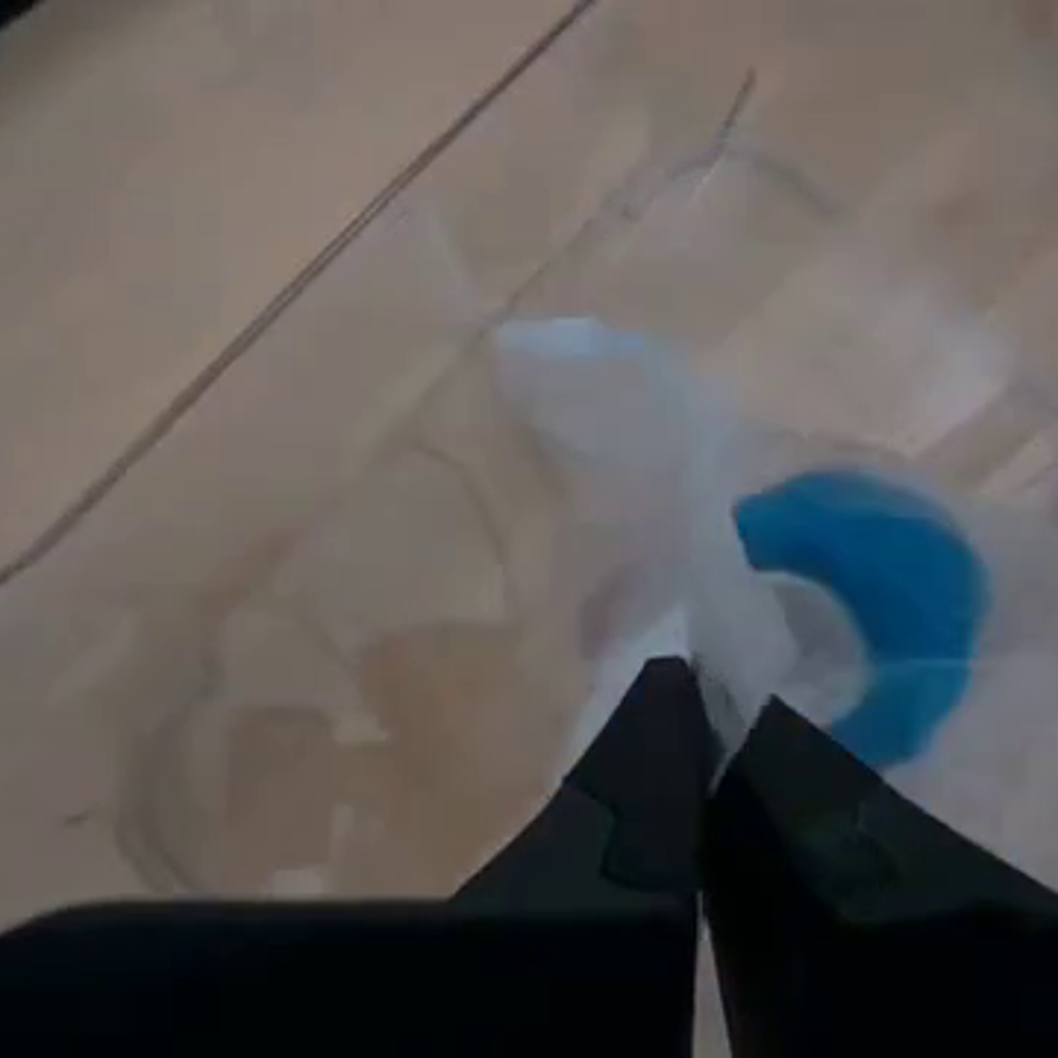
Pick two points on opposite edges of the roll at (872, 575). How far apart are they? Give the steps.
True size: about 7.0 cm
Endpoints: (823, 471), (940, 718)
Size in the image = sqrt((940 - 823)^2 + (718 - 471)^2) = 273 px
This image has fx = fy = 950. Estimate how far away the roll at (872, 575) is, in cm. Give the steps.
Depth = focal length * true size / size in the image = 950 * 7.0 / 273 = 24.4 cm
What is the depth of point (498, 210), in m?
0.24
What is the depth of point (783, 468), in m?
0.24
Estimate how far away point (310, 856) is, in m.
0.21
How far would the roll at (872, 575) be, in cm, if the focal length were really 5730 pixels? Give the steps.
Depth = focal length * true size / size in the image = 5730 * 7.0 / 273 = 146.9 cm
